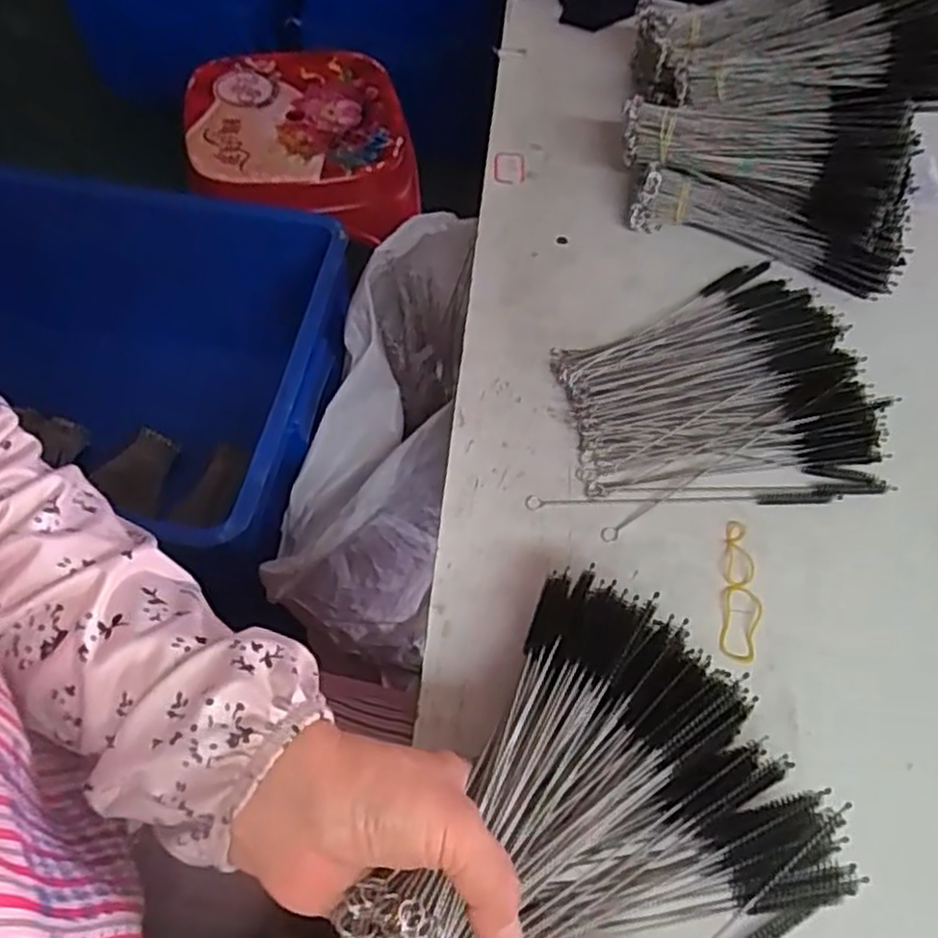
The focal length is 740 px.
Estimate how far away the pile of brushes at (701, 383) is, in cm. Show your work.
Endpoints: (575, 448), (892, 399)
Actual size ≈ 21.5 cm
Size in pixels = √((892 - 575)² + (448 - 399)²) = 321 px
Depth = focal length × actual size / size in pixels = 740 × 21.5 / 321 = 49.6 cm
